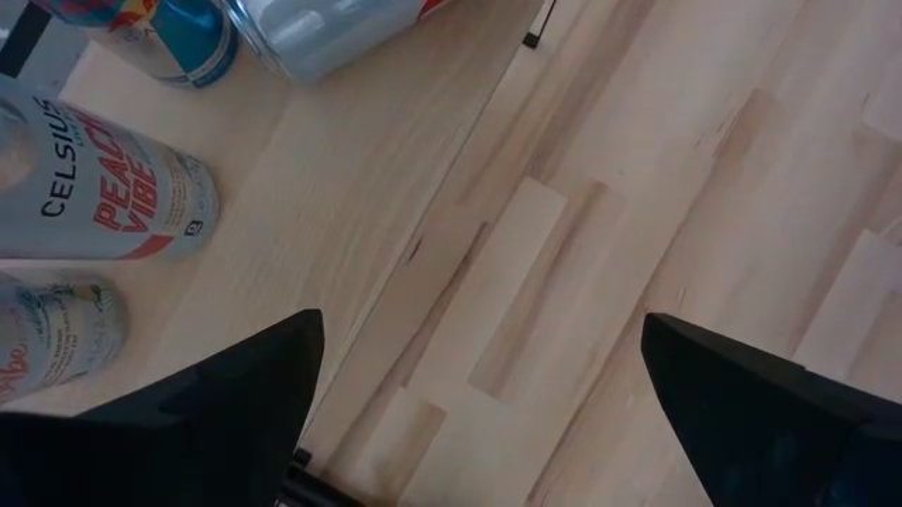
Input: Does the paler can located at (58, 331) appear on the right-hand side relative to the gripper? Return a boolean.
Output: false
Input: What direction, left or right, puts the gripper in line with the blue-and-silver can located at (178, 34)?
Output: left
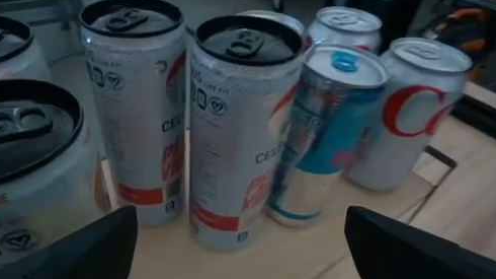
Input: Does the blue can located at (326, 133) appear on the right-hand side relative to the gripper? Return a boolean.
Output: true
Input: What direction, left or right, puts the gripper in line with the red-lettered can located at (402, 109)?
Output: right
